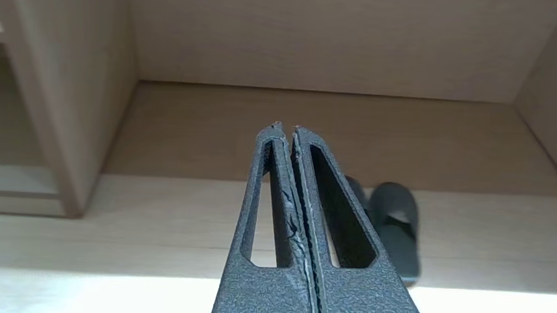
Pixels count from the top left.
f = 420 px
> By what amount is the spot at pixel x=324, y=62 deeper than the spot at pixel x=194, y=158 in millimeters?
around 180 millimeters
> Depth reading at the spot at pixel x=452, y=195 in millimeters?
around 1030 millimeters
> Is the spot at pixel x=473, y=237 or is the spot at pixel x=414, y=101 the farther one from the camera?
the spot at pixel x=414, y=101
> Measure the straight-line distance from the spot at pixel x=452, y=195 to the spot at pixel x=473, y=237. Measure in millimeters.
around 121 millimeters
